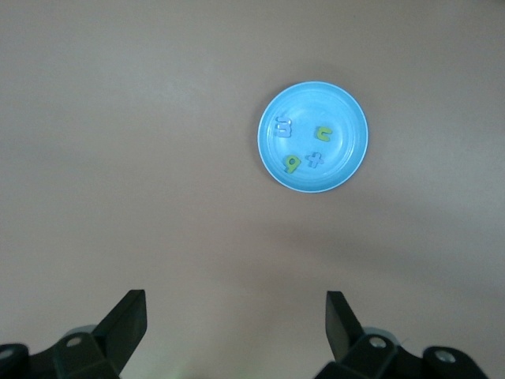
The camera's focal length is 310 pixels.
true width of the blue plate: 0.197 m
